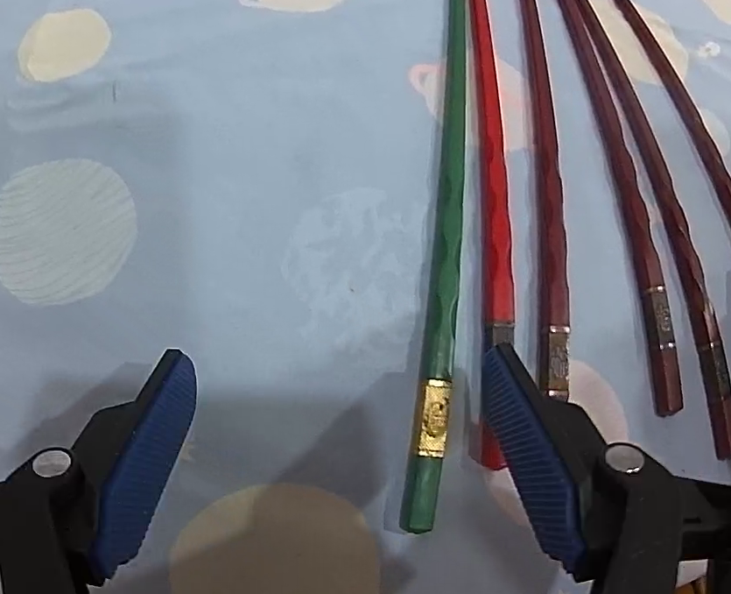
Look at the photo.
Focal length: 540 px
The direct distance between point x=644, y=21 and the table near x=195, y=169 works out to 202 mm.
The distance between the camera and point x=411, y=455 comes out to 135 mm.
From where the picture was taken, the table near x=195, y=169 is about 146 mm away.
The 3D distance between point x=183, y=485 and point x=723, y=273 comes to 188 mm.
A string stretched from point x=36, y=166 to point x=411, y=455 would measure 136 mm.
Point x=183, y=485 is at a depth of 124 mm.
